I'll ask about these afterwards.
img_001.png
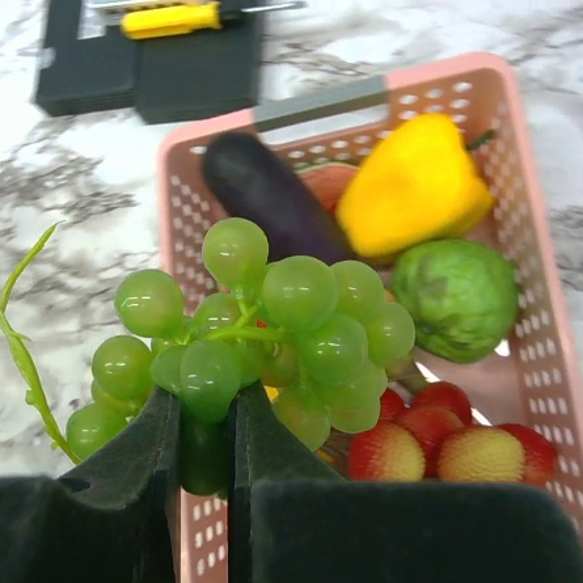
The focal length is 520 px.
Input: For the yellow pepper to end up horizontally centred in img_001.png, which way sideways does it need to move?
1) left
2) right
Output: 1
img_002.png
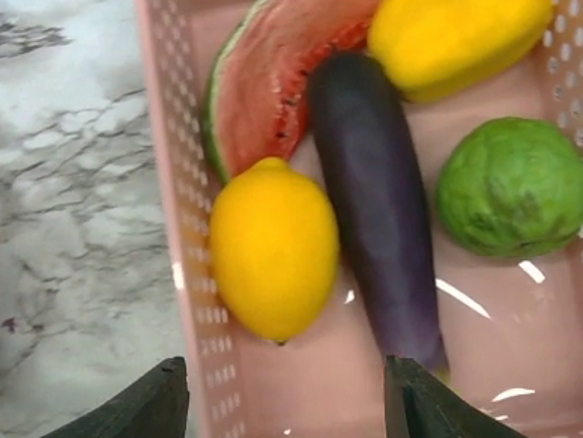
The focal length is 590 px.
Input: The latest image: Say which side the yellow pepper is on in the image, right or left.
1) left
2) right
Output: 2
